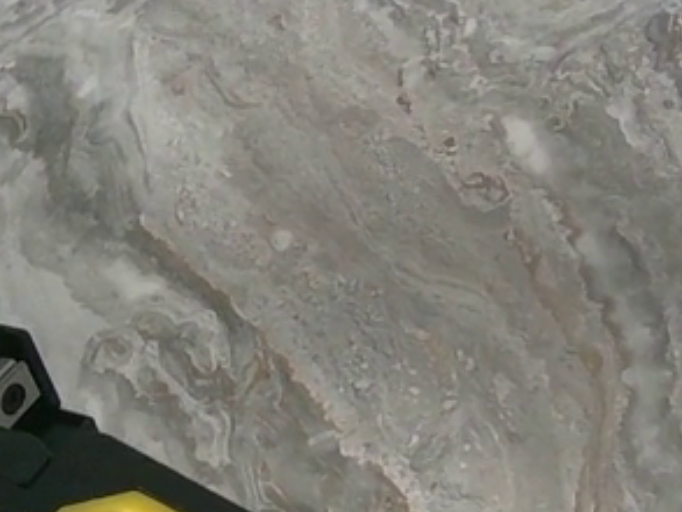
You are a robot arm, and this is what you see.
Which lies at the greater depth: the spot at pixel [52, 271] or the spot at pixel [378, 331]? Reply in plain English.
Answer:
the spot at pixel [52, 271]
Which lies at the greater depth: the spot at pixel [652, 496] or the spot at pixel [15, 175]? Reply in plain English.
Answer:
the spot at pixel [15, 175]
Which lies at the greater depth: the spot at pixel [70, 54] or the spot at pixel [108, 252]? Reply in plain English.
Answer:
the spot at pixel [70, 54]
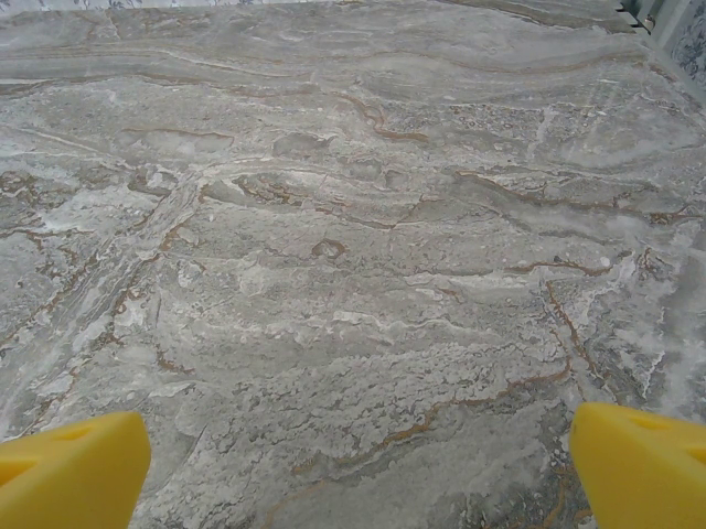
Which lies at the greater depth: the spot at pixel [49, 118] or the spot at pixel [56, 507]? Reply in plain English.
Answer:
the spot at pixel [49, 118]
Which lies at the greater depth: the spot at pixel [79, 332] or the spot at pixel [466, 222]? Reply in plain English.
Answer:
the spot at pixel [466, 222]
Which lies at the greater depth: the spot at pixel [583, 371] or the spot at pixel [49, 479]? Reply in plain English.
Answer:
the spot at pixel [583, 371]
